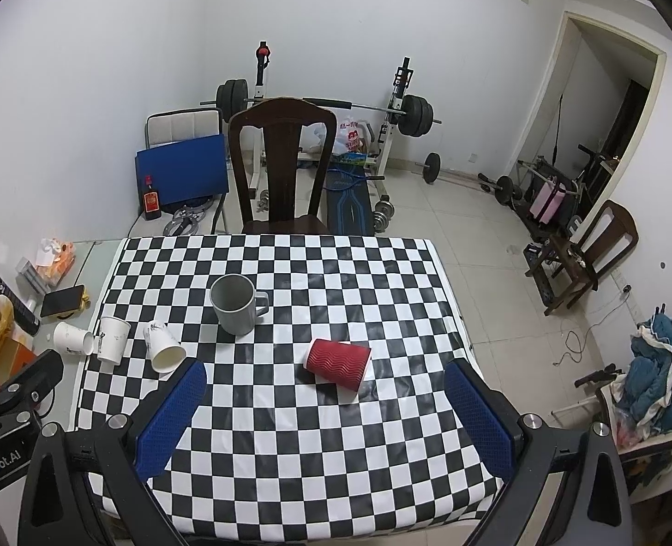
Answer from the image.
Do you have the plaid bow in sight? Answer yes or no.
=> no
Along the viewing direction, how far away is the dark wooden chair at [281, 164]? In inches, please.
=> 42.9 inches
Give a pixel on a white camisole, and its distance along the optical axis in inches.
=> no white camisole visible
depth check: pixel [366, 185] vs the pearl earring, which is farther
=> not in frame
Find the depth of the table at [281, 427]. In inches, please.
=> 17.7 inches
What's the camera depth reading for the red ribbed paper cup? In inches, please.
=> 18.7 inches
